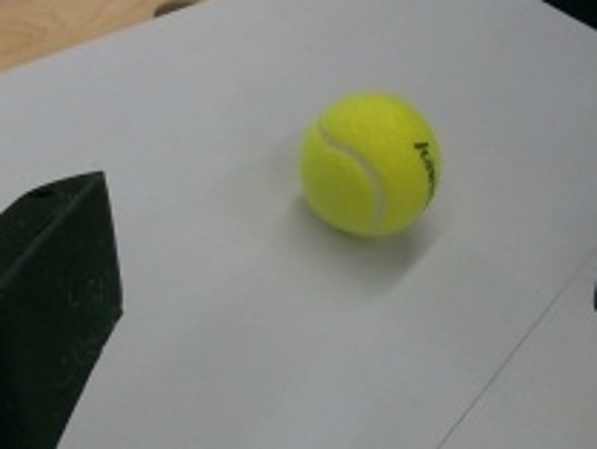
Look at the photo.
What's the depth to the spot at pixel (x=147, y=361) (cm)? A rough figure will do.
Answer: Approximately 24 cm.
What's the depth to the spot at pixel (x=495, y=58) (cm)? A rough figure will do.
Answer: Approximately 45 cm.
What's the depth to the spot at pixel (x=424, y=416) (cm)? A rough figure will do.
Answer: Approximately 25 cm.
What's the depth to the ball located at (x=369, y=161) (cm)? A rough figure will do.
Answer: Approximately 27 cm.
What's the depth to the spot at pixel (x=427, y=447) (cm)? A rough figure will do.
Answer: Approximately 24 cm.
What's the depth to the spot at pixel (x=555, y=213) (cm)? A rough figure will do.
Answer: Approximately 35 cm.
